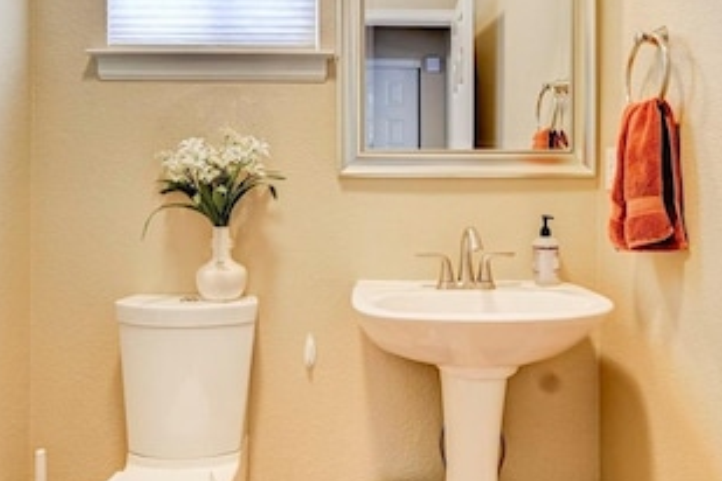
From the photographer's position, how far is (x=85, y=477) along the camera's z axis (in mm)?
1772

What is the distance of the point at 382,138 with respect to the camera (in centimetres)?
172

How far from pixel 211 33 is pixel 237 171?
43 cm

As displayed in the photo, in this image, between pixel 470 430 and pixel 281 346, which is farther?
pixel 281 346

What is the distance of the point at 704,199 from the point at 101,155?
1.45m

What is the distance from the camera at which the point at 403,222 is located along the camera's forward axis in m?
1.72

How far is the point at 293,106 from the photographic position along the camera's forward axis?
1.71 m

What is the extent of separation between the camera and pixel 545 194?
5.67ft

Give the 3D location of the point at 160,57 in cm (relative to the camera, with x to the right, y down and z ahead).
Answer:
(-54, -50, 168)

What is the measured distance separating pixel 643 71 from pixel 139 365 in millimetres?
1385

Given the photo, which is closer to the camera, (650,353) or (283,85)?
(650,353)

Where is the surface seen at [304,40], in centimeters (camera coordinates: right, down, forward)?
(-16, -56, 173)

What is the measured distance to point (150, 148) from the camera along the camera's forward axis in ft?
5.60

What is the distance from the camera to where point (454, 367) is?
4.69 ft

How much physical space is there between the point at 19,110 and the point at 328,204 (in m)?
0.84

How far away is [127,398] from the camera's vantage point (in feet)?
5.18

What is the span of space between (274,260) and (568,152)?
86cm

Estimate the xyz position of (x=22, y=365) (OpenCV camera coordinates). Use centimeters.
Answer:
(-90, 33, 170)

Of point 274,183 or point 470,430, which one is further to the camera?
point 274,183

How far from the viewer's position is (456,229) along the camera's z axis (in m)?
1.72

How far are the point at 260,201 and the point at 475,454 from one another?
83 cm
